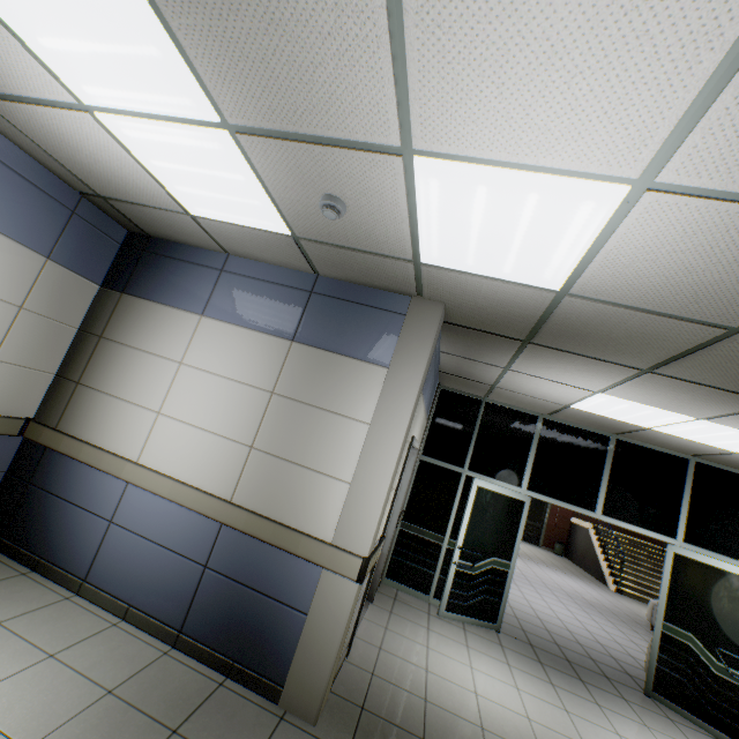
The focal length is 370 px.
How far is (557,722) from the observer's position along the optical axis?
361 cm

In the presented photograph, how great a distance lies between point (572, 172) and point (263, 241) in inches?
94.9

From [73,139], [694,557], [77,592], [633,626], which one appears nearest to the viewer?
[73,139]

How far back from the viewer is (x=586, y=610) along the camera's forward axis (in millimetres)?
8320

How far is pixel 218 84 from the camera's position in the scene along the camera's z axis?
172 centimetres

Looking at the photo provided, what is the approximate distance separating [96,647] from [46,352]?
2.64m

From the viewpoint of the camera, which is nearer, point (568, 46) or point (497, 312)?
point (568, 46)

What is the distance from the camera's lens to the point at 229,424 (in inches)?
129

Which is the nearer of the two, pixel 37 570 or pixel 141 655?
pixel 141 655

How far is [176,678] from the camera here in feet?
8.50

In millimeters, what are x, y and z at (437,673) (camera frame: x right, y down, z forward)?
(686, 3089, 3752)

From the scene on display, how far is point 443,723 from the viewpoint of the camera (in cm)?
305

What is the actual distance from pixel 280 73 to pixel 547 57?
1.05 metres

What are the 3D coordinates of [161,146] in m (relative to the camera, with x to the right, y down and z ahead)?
(-1.31, -1.41, 2.33)

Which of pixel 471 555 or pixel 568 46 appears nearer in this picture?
pixel 568 46

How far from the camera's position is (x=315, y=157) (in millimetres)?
1975

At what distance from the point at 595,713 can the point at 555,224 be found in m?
5.20

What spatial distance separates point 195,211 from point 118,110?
93 centimetres

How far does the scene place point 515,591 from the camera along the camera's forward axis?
787 cm

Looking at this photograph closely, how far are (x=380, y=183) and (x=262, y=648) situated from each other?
3321 millimetres

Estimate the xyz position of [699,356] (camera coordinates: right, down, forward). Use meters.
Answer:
(2.37, -0.10, 2.66)

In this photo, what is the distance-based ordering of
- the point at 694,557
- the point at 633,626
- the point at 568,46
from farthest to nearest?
the point at 633,626 > the point at 694,557 > the point at 568,46

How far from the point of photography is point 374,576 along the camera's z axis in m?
4.96
